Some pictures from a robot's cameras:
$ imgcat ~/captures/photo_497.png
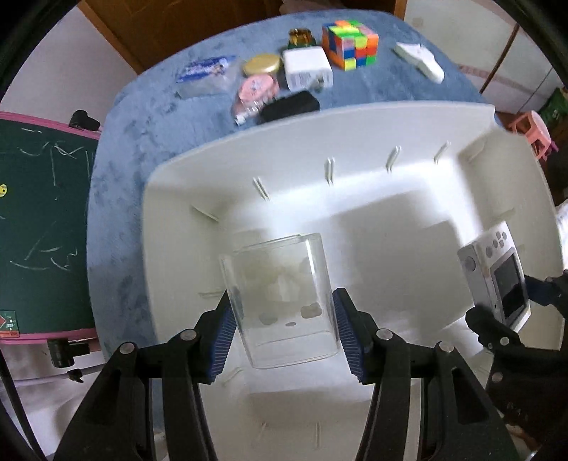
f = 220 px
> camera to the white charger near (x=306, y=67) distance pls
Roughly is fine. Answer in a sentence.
The white charger near (x=306, y=67) is at a depth of 0.19 m.
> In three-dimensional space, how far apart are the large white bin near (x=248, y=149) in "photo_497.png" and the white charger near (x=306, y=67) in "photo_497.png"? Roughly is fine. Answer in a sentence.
The actual distance between the large white bin near (x=248, y=149) in "photo_497.png" and the white charger near (x=306, y=67) in "photo_497.png" is close to 0.15 m.
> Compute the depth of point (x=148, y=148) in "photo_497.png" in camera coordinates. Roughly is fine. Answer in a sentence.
In camera coordinates, point (x=148, y=148) in "photo_497.png" has a depth of 0.23 m.
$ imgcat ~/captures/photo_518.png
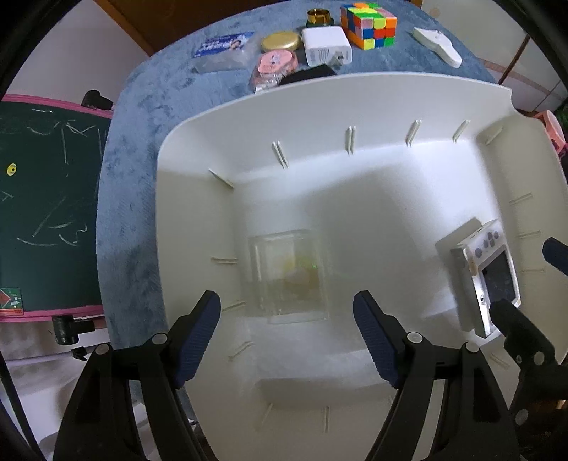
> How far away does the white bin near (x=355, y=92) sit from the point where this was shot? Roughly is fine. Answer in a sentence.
The white bin near (x=355, y=92) is at a depth of 0.10 m.
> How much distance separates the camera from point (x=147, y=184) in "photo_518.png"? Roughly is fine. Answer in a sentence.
The distance between the lens and point (x=147, y=184) in "photo_518.png" is 0.21 m.
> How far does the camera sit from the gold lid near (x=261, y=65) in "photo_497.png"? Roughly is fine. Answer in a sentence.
The picture puts the gold lid near (x=261, y=65) in "photo_497.png" at a depth of 0.21 m.
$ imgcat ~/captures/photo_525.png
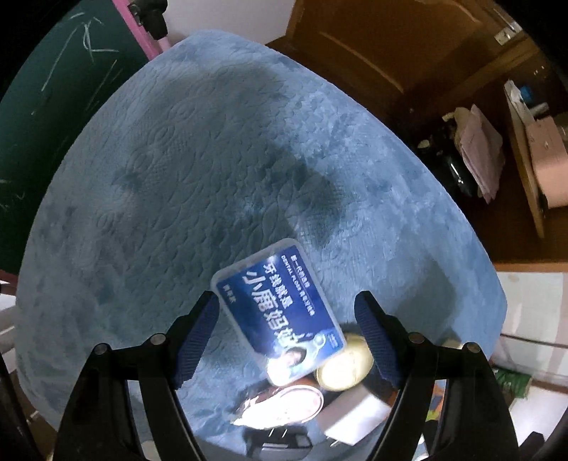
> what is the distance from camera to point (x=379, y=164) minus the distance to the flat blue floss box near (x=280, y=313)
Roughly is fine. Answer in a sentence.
The extra depth of point (x=379, y=164) over the flat blue floss box near (x=280, y=313) is 0.06 m.
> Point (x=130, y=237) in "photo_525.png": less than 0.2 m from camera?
yes
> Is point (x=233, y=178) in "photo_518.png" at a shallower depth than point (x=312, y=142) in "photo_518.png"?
no
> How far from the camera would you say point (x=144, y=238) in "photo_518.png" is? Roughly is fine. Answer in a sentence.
The camera sees point (x=144, y=238) in "photo_518.png" at a depth of 0.21 m.
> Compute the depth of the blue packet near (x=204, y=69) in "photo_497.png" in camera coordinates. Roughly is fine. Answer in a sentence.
The estimated depth of the blue packet near (x=204, y=69) in "photo_497.png" from the camera is 0.21 m.
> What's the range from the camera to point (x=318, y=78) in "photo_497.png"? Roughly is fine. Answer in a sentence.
In camera coordinates, point (x=318, y=78) in "photo_497.png" has a depth of 0.20 m.
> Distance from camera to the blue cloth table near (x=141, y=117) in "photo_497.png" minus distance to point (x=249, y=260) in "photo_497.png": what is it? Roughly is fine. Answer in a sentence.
Taking point (x=249, y=260) in "photo_497.png" as the reference, the blue cloth table near (x=141, y=117) in "photo_497.png" is farther away by 0.15 m.
